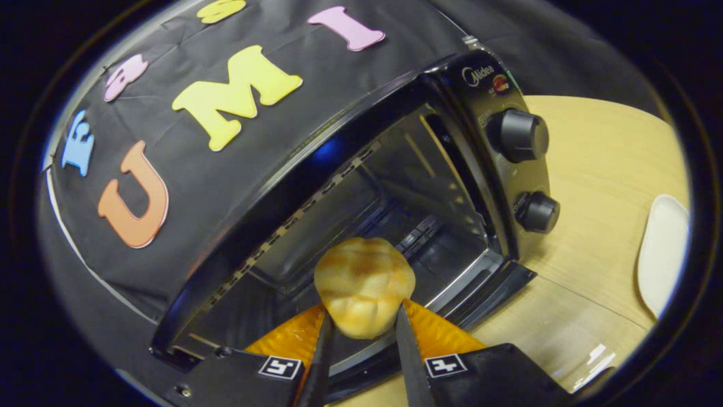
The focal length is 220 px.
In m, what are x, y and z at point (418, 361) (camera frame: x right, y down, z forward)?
(0.023, 0.071, 0.062)

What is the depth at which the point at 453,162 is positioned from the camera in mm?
129

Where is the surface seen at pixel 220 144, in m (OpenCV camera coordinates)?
(-0.396, -0.196, 0.501)

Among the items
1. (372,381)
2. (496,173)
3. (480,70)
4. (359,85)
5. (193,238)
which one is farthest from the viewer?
(359,85)

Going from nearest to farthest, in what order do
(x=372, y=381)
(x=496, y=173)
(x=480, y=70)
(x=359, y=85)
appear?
(x=480, y=70) → (x=496, y=173) → (x=372, y=381) → (x=359, y=85)

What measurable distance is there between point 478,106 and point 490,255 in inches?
5.95

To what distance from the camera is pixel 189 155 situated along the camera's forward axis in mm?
461

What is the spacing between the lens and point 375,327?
0.355ft

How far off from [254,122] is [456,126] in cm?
59.3

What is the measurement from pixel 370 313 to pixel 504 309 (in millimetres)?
129

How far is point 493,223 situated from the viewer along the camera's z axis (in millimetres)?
140

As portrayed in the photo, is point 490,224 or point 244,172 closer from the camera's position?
point 490,224

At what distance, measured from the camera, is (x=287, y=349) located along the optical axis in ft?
0.229

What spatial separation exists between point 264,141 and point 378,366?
0.609m

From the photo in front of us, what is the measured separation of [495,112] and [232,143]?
2.029 ft

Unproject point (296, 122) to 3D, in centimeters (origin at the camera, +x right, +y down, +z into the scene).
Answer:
(-18.3, -26.2, 55.7)

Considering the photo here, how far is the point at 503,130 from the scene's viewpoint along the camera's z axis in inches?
3.92

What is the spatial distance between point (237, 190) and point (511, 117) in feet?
1.989

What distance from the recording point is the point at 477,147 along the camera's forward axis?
0.106 metres

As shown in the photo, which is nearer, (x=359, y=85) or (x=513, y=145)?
(x=513, y=145)

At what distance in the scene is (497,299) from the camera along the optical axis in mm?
146

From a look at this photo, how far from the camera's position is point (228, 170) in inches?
20.29
